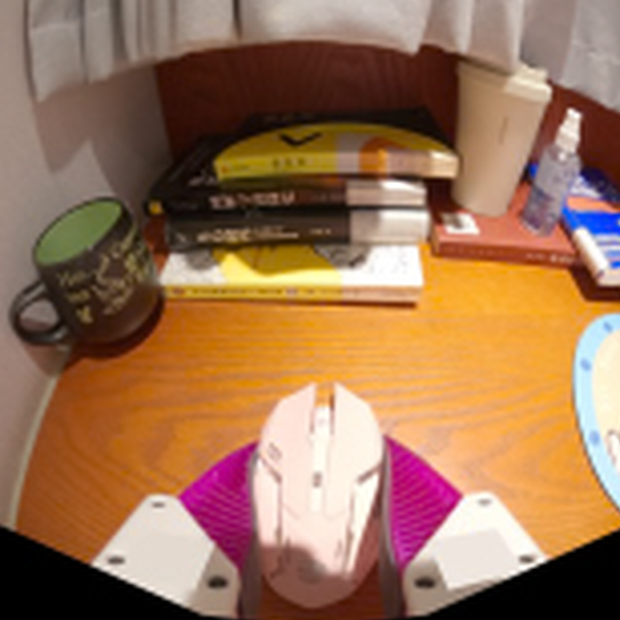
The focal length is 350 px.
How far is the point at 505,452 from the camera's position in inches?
7.31

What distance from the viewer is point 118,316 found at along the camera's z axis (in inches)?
8.81

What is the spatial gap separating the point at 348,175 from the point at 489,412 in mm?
207

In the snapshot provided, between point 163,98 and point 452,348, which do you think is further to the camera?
point 163,98

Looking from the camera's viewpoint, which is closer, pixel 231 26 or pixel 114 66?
pixel 231 26

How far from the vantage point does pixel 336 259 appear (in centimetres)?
27.3

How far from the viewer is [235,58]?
32.0 cm

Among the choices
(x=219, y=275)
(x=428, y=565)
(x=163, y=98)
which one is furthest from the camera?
(x=163, y=98)

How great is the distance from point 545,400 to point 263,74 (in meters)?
0.422

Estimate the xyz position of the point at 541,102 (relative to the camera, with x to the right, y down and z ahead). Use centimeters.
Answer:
(19.7, -17.7, 20.9)

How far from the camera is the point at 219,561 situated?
0.232ft

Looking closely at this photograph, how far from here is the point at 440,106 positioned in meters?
0.343

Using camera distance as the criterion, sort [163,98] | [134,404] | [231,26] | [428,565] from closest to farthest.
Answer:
[428,565] → [231,26] → [134,404] → [163,98]

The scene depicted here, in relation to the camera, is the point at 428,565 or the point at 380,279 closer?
the point at 428,565

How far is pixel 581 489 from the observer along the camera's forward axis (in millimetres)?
156

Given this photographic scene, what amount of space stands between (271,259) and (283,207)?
43 mm

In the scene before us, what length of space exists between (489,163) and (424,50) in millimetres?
160

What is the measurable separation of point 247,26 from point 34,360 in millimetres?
275

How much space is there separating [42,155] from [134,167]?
151mm

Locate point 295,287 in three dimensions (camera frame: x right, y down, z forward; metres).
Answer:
(-0.011, -0.017, 0.265)

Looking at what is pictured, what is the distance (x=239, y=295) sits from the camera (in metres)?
0.277

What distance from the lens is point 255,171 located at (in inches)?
10.88

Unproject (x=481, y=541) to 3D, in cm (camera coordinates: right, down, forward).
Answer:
(4.5, 6.2, 7.0)
